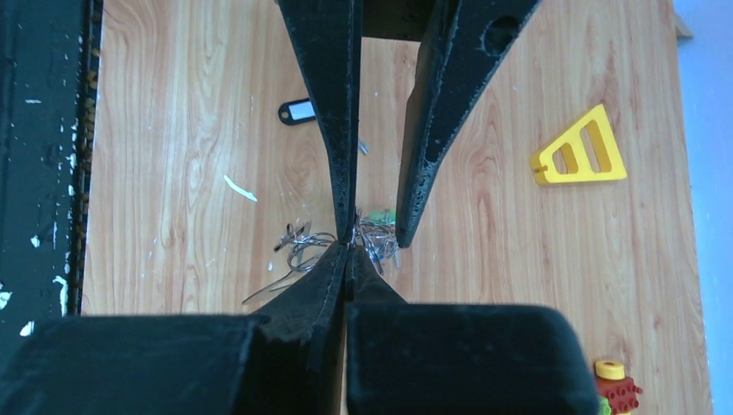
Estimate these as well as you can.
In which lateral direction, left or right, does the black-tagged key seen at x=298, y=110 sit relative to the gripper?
left

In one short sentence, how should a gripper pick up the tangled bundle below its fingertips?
Pinch it firmly and lift slowly so that no loose strands snag or fall away.

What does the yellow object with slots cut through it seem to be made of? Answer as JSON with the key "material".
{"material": "plastic"}

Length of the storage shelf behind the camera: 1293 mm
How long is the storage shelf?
1293 mm

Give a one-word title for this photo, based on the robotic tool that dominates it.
Gripper

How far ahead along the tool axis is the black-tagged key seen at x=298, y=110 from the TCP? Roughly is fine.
202mm

